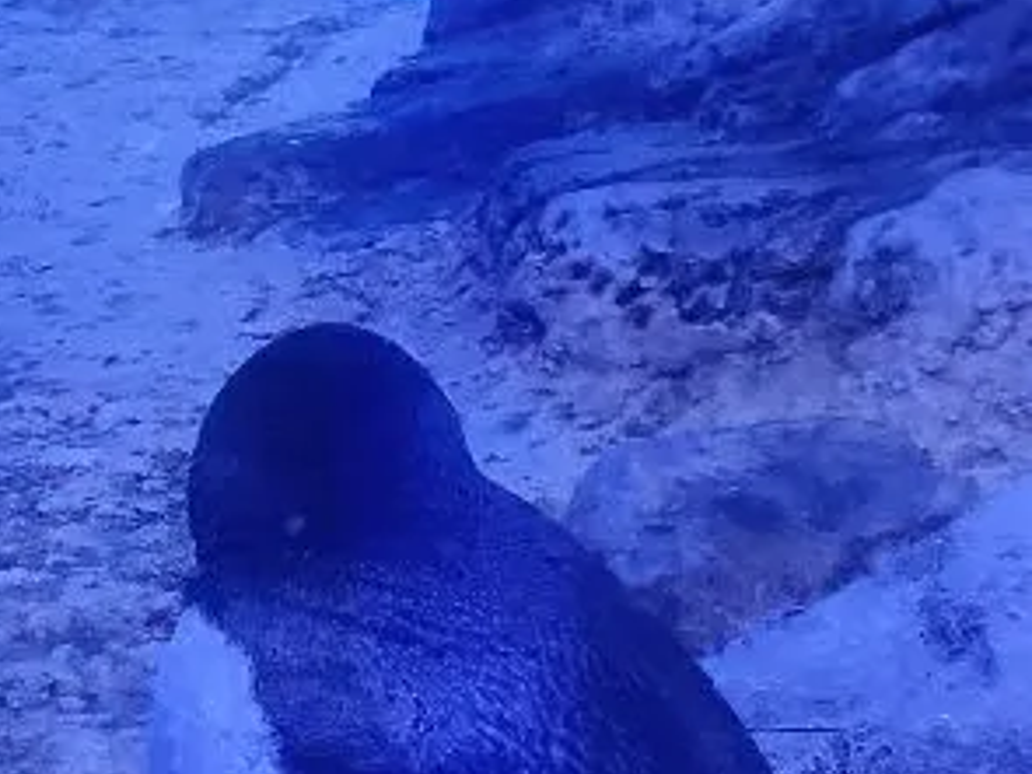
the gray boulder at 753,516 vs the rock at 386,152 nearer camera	the gray boulder
